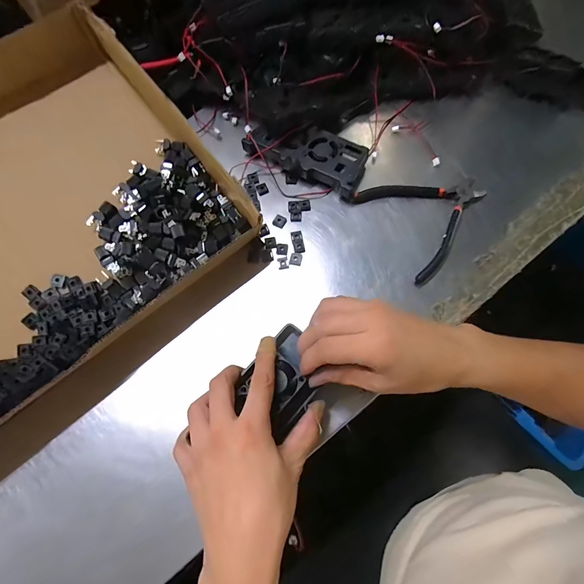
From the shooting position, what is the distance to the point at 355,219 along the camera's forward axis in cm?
38.3

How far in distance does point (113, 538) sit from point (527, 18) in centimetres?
82.4

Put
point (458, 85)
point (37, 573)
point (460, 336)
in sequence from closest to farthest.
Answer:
point (460, 336)
point (37, 573)
point (458, 85)

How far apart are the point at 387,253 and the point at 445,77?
25.9cm

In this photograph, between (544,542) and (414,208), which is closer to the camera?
(544,542)

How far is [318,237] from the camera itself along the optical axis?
37.6 cm

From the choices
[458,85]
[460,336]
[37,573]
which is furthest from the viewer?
[458,85]

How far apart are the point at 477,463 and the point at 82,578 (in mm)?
461

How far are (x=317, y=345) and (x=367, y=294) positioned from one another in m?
0.129

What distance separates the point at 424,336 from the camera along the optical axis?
0.808 ft

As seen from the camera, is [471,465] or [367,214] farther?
[471,465]

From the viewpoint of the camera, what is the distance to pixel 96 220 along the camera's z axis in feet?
1.144

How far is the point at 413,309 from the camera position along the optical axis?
1.129 feet

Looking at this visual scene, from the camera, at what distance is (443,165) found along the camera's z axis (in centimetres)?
40.1

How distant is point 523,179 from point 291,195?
0.279 meters

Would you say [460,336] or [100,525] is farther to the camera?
[100,525]

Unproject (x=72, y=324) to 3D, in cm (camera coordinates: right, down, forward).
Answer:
(-22.4, 3.3, 33.4)

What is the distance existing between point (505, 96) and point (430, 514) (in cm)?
52.9

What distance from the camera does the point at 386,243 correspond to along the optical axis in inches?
14.61

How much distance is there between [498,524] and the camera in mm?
312

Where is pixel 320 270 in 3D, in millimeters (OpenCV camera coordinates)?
(32, -24, 365)

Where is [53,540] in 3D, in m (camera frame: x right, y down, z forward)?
(-0.220, 0.229, 0.301)

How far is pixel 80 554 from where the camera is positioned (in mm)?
297
